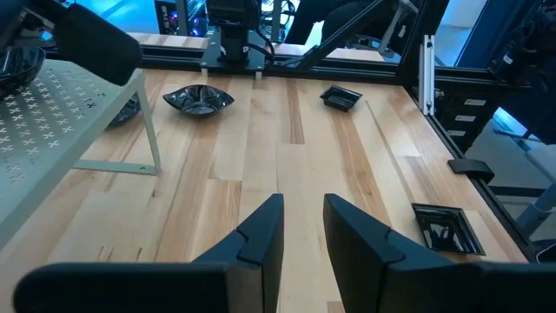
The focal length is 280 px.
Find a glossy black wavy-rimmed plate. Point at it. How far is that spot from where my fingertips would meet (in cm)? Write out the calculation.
Where the fingertips would meet: pixel (306, 208), depth ~ 11.0 cm
Glossy black wavy-rimmed plate: pixel (200, 100), depth ~ 45.6 cm
Forward = object depth - fingertip depth = 45.6 - 11.0 = 34.6 cm
Right of the fingertips ~ -13.9 cm
Down from the fingertips ~ -11.5 cm
Distance = sqrt(forward**2 + right**2 + down**2) = sqrt(34.6**2 + (-13.9)**2 + (-11.5)**2) = 39.0 cm
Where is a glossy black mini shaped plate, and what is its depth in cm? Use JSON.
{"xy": [448, 235], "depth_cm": 31.3}
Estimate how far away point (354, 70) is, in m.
0.592
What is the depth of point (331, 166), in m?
0.392
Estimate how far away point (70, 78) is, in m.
0.246
